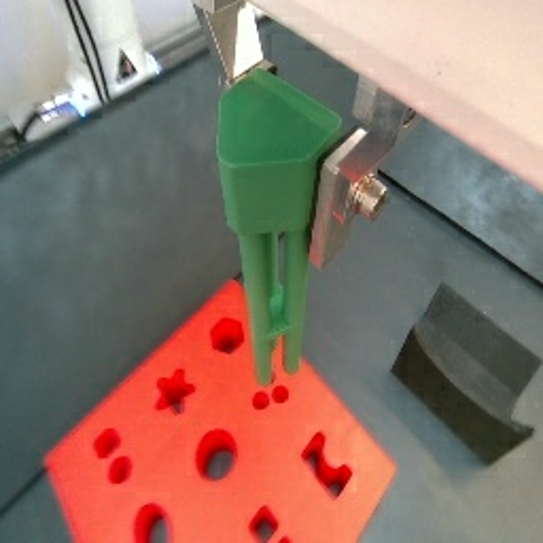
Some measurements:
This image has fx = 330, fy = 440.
Operator: Which object lies further away from the lens, point column 503, row 217 or point column 100, row 238?
Robot: point column 503, row 217
Operator: Would you say point column 493, row 446 is behind point column 164, row 41, depth-wise, from the camera's view? (yes/no)
Robot: No
Operator: From this vantage point, how far off is point column 406, row 293?
Robot: 0.451 m.
Operator: How far is point column 493, row 454 away from point column 493, row 446?
Robot: Roughly 0.010 m.
Operator: At what distance from the camera does point column 493, row 454 appear?
Robot: 0.332 m from the camera.
